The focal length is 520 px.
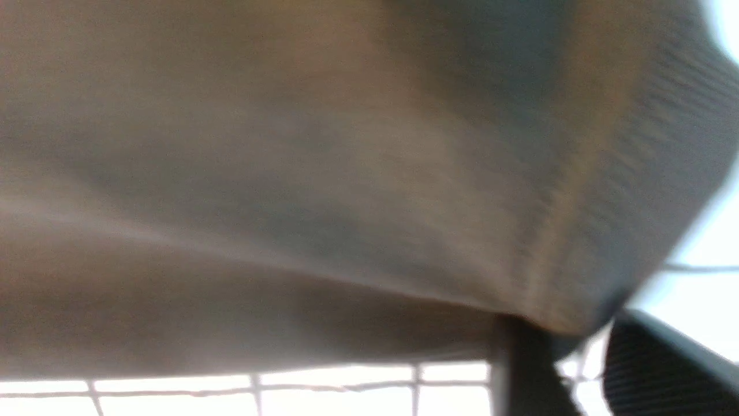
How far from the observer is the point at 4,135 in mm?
100
